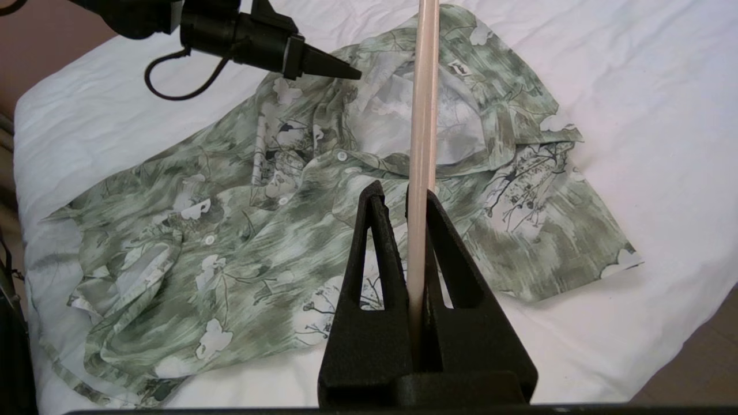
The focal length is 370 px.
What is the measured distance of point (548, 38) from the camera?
493 millimetres

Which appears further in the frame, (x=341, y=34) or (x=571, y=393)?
(x=341, y=34)

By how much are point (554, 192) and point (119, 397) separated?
0.470 m

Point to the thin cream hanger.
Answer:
(423,86)

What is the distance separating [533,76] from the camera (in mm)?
435

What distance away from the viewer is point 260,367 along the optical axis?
13.44 inches

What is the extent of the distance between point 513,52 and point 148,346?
1.776 feet

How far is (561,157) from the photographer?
0.358m

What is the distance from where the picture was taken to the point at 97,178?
0.589m

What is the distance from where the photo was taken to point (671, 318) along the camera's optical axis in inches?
12.13

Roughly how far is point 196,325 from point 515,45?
0.523 meters

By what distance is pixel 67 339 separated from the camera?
1.384 ft

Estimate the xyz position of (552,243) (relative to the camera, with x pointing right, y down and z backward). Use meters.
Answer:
(0.161, 0.030, -0.323)

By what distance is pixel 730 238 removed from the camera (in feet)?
1.050

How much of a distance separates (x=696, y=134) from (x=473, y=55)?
271 mm

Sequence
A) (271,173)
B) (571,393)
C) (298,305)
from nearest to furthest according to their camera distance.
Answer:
(571,393) → (298,305) → (271,173)

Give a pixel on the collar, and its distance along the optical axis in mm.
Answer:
(398, 114), 482 mm

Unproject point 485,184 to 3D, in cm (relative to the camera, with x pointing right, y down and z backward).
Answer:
(11.9, -2.6, -37.8)

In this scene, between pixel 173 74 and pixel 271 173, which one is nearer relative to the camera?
pixel 271 173
